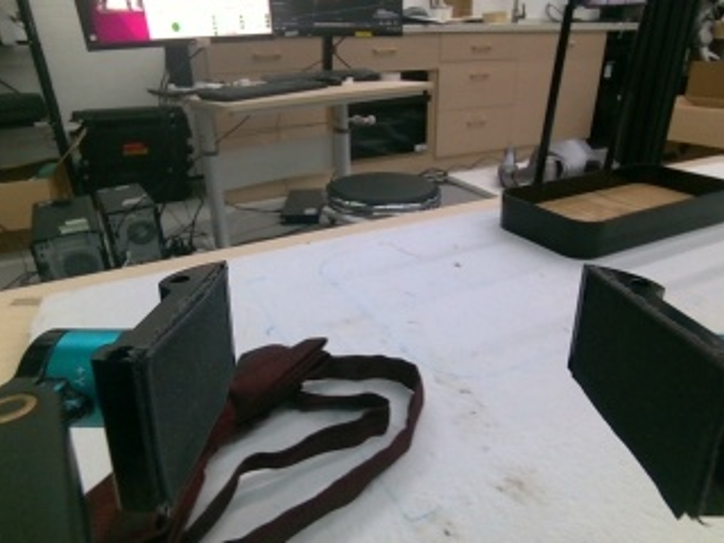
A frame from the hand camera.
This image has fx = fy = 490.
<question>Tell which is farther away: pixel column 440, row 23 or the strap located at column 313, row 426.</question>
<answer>Looks like pixel column 440, row 23.</answer>
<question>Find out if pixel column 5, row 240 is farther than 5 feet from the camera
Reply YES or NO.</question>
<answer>YES.</answer>
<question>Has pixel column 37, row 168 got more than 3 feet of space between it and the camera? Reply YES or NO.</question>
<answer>YES.</answer>
